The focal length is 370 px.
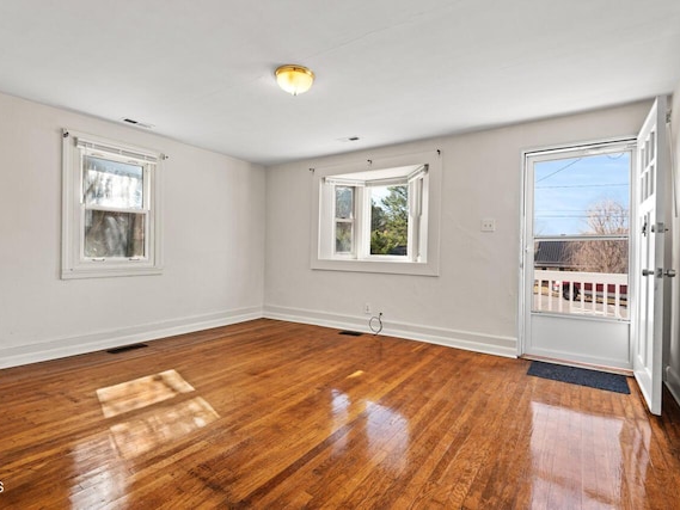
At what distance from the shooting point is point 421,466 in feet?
5.73

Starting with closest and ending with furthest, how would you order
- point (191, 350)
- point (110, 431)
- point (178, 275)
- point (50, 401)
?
point (110, 431) < point (50, 401) < point (191, 350) < point (178, 275)

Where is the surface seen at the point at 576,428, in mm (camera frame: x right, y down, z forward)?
(1403, 1027, 2145)

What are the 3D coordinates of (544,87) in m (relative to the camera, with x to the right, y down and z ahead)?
(1.61, -1.32, 2.85)

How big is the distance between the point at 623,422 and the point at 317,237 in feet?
12.5

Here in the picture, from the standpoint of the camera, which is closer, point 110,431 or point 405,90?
point 110,431

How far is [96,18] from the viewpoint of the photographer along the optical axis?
6.87 ft

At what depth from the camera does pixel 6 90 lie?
10.1ft

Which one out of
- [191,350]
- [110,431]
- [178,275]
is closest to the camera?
[110,431]

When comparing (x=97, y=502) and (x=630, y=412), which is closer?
(x=97, y=502)

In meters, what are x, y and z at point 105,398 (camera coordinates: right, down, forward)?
(-1.61, 0.99, 2.55)

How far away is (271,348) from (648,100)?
4.14 m

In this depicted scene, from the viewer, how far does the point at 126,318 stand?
13.3ft

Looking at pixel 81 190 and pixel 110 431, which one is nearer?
pixel 110 431

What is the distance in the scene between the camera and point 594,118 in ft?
10.8

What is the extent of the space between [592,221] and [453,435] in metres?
2.56

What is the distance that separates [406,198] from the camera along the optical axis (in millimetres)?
4859

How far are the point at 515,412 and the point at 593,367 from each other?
1.48 meters

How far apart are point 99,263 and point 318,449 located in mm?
3216

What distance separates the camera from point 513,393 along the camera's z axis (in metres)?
2.69

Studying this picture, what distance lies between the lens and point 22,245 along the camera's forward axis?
330 cm

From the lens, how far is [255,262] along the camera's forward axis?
561 cm

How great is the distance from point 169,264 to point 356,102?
294 cm
